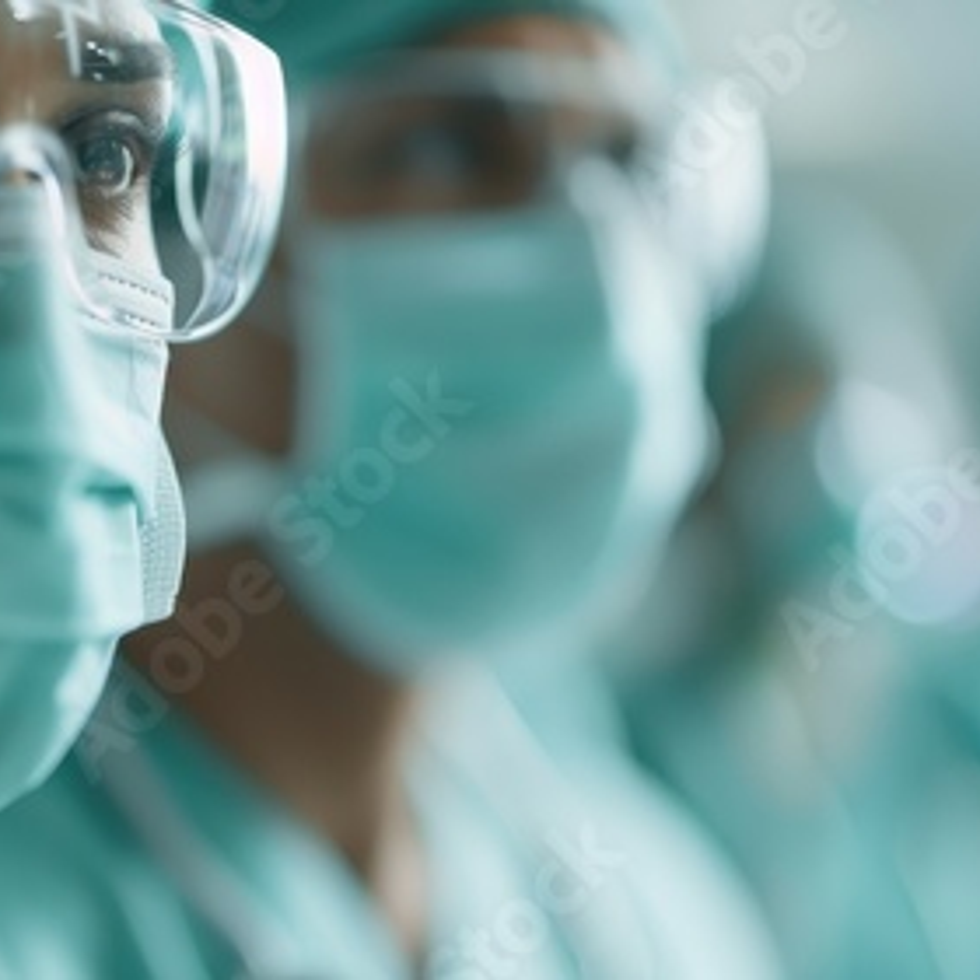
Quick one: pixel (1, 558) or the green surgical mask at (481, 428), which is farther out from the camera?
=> the green surgical mask at (481, 428)
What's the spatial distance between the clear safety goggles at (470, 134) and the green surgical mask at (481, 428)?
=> 86 millimeters
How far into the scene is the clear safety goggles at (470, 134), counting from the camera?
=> 1136 millimeters
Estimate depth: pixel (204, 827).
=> 1056 millimeters
